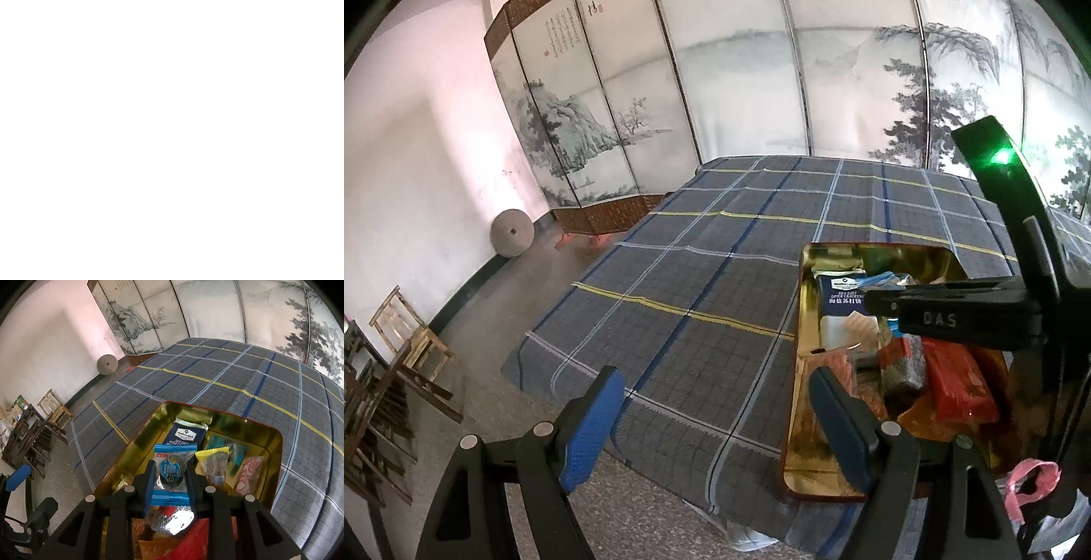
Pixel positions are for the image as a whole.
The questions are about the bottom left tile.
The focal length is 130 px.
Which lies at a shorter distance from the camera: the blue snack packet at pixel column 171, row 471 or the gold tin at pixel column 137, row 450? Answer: the blue snack packet
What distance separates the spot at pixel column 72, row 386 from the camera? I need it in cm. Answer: 213.9 cm
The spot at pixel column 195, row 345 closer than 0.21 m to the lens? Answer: no
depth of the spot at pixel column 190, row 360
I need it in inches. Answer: 14.8 in
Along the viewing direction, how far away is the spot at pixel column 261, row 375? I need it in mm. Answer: 248 mm
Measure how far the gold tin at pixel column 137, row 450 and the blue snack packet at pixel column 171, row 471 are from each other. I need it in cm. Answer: 8.4 cm
